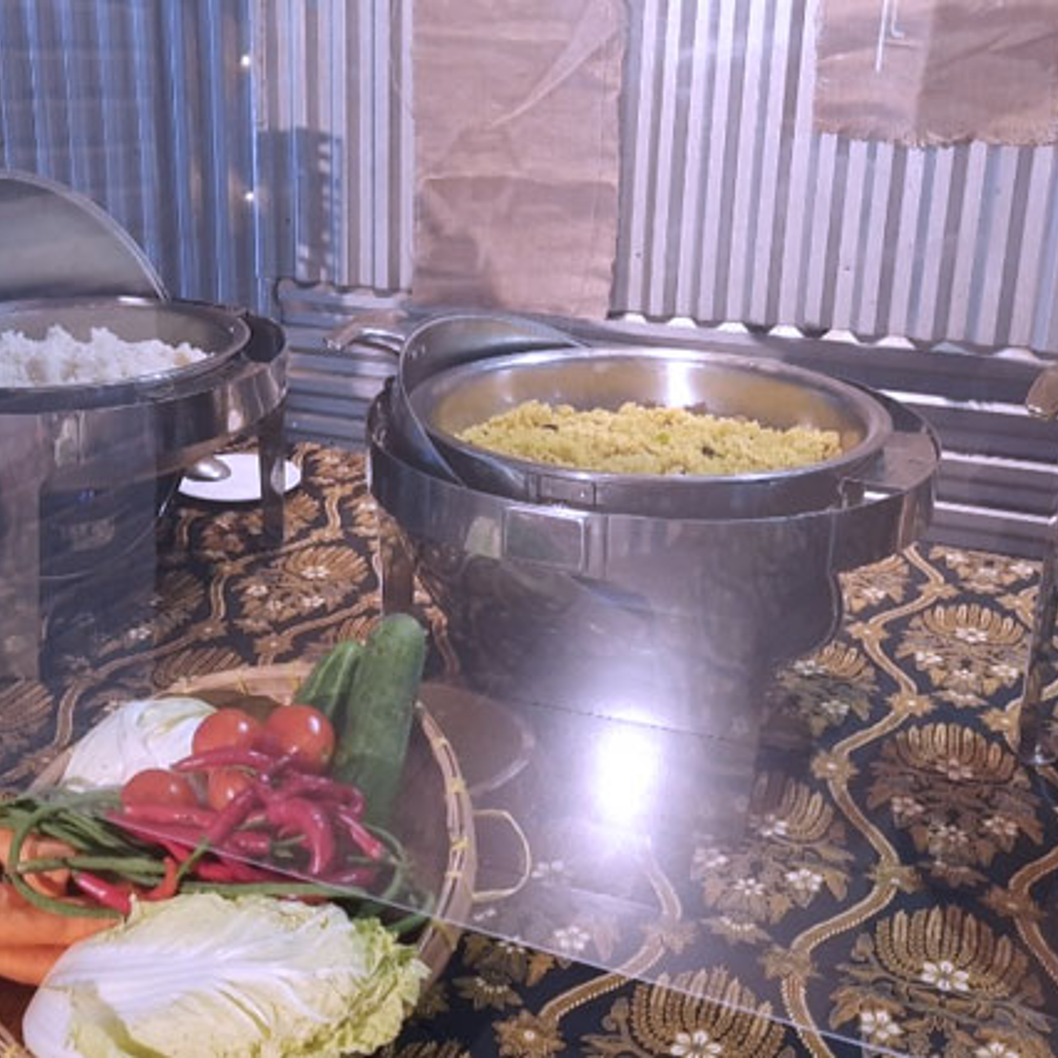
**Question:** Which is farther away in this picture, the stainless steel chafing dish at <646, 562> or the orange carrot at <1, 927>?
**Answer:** The orange carrot.

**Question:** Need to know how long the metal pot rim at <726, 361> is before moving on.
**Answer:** 1.0 feet.

